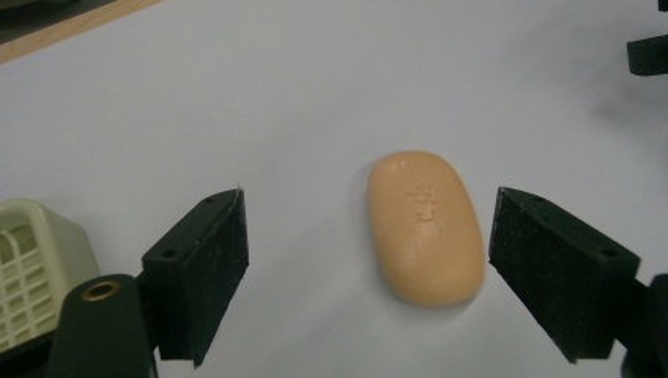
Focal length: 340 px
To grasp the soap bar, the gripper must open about 0.058 meters.
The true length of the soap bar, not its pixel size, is 0.089 meters.
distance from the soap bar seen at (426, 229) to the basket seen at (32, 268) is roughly 0.202 meters
